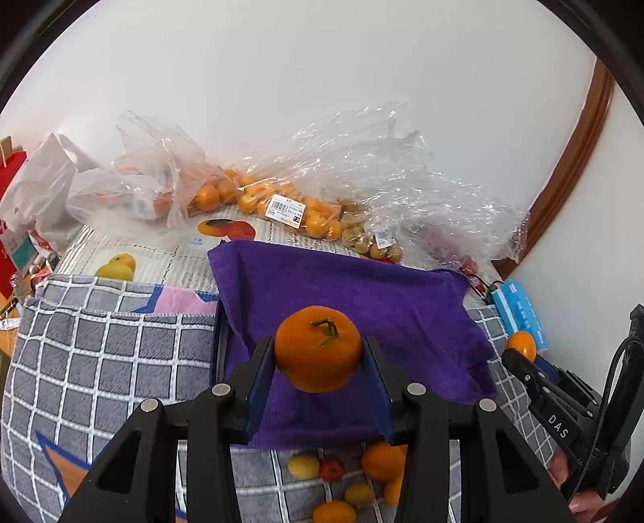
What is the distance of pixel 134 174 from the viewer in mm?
189

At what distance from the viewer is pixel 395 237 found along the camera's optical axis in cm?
37.5

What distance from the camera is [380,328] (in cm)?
29.2

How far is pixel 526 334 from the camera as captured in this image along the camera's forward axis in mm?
165

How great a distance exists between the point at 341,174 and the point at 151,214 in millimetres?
280

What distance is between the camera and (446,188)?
0.313m

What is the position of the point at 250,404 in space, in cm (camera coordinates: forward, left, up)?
(7.1, 2.1, -4.0)

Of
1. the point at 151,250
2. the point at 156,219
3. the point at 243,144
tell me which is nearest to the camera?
the point at 151,250

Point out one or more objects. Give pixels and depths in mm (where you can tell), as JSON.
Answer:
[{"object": "purple towel", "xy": [342, 306]}, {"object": "grey checked cloth", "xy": [101, 354]}, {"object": "stemmed mandarin", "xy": [318, 354], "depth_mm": 102}]

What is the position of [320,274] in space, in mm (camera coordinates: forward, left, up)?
(306, -4, 7)

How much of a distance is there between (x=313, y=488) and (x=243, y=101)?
0.491 meters

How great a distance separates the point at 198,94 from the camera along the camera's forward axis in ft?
0.905

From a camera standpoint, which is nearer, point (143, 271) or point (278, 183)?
point (143, 271)

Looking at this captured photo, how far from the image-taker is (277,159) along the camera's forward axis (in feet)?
1.090

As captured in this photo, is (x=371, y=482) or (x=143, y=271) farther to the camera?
(x=143, y=271)

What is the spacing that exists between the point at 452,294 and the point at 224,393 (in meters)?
0.357

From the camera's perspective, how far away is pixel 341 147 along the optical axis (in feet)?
1.076

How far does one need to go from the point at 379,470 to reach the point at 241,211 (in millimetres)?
378
